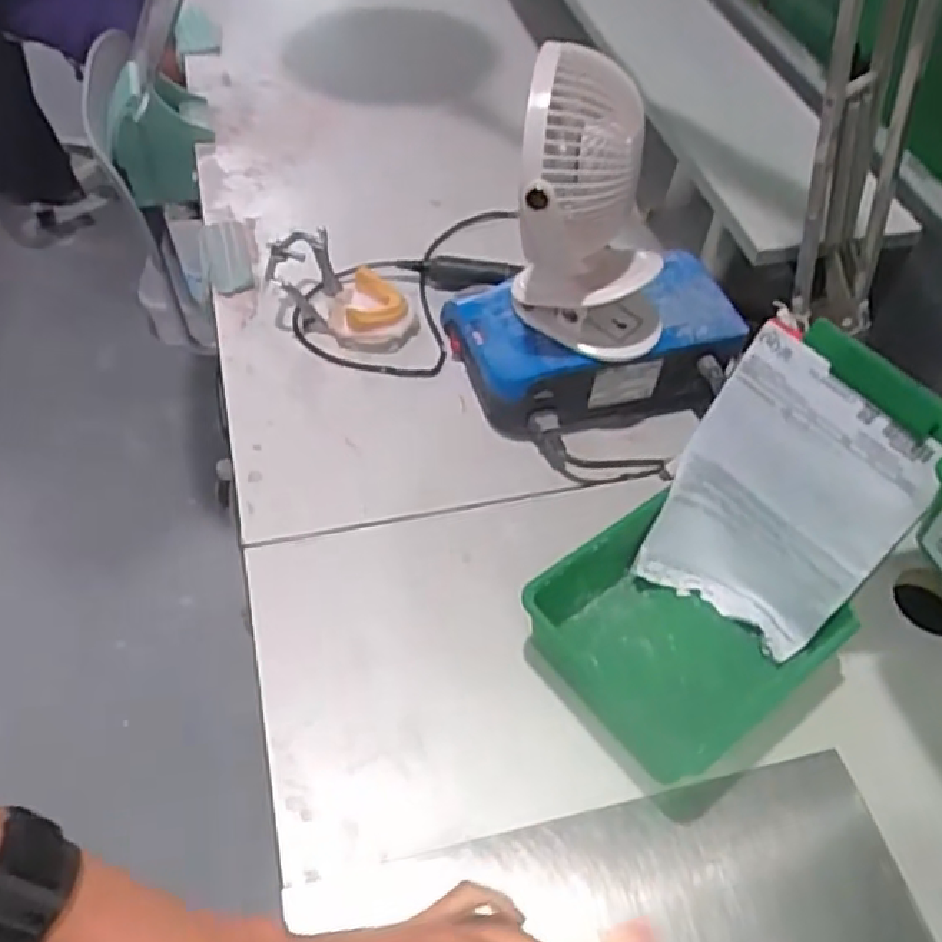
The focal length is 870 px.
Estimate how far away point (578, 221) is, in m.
0.576
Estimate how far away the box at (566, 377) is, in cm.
74.9
